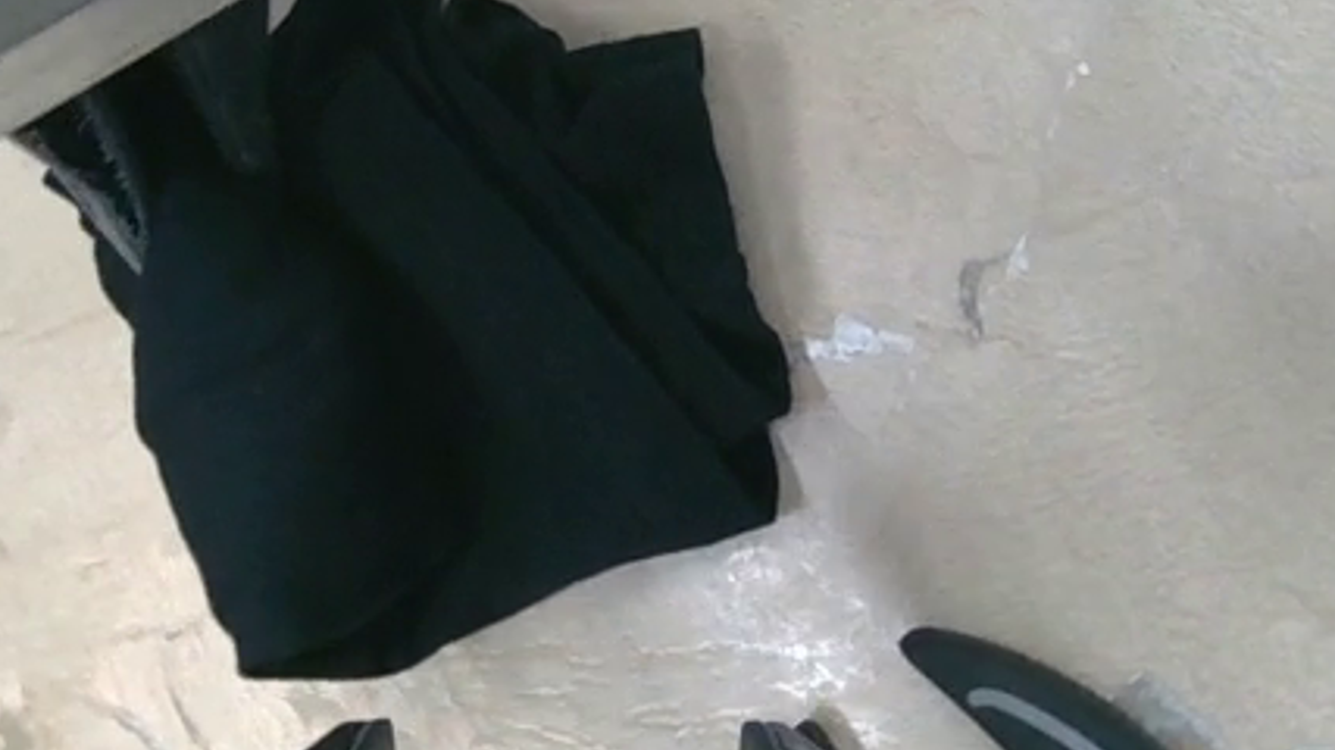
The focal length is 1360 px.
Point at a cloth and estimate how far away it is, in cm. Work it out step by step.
Location: (458, 348)
Endpoints: (137, 353), (725, 194)
Size in pixels = √((725 - 137)² + (353 - 194)²) = 609 px
True size ≈ 9.7 cm
Distance from the camera = focal length × true size / size in pixels = 1360 × 9.7 / 609 = 21.7 cm
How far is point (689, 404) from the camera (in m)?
0.219
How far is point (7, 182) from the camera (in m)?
0.297
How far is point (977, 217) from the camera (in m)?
0.203
